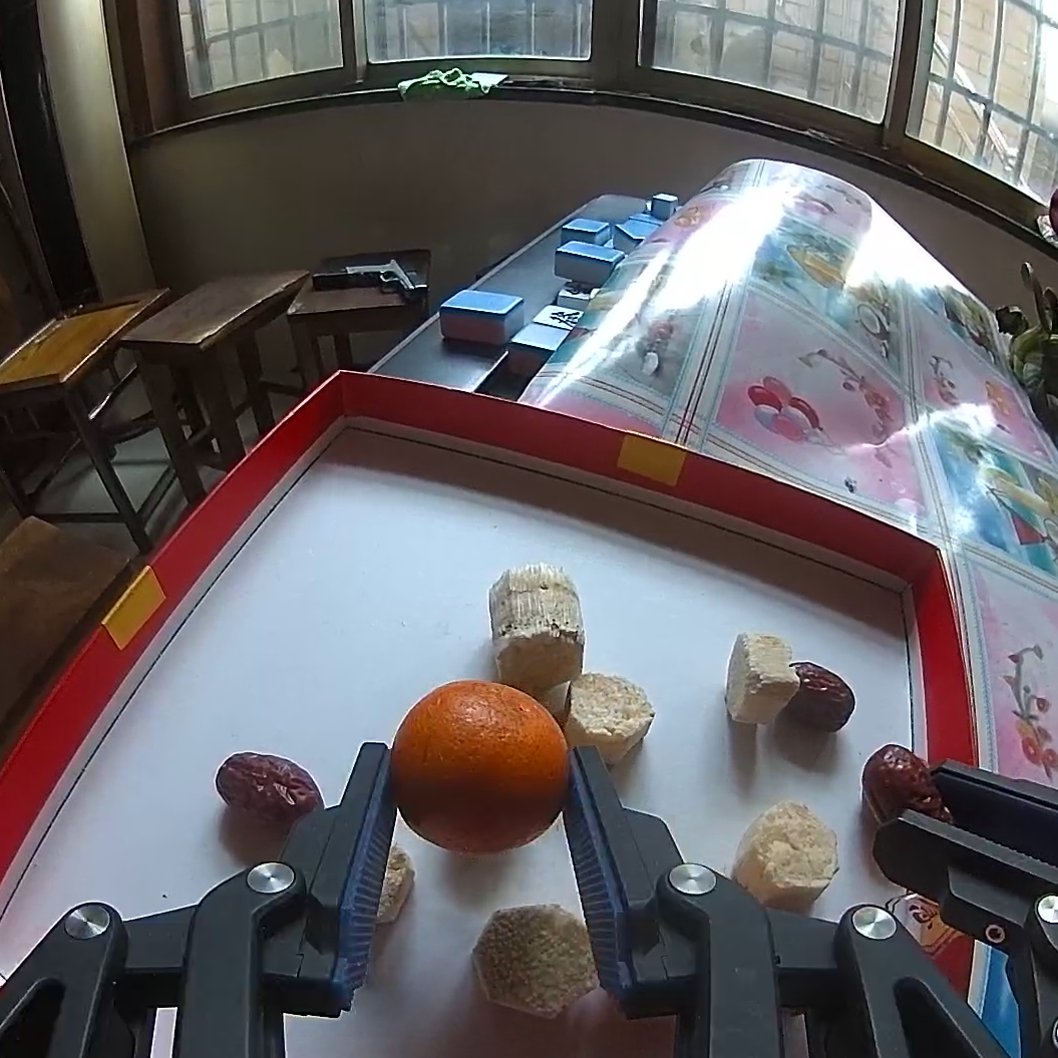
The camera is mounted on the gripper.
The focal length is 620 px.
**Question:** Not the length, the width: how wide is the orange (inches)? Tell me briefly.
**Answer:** The orange has a width of 1.3 inches.

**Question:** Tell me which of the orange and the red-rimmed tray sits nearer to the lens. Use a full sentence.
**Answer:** Measured from the camera, the closer of the orange and the red-rimmed tray is the orange.

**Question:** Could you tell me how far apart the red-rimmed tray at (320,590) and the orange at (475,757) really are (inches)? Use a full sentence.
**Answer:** The real-world distance between the red-rimmed tray at (320,590) and the orange at (475,757) is approximately 4.7 inches.

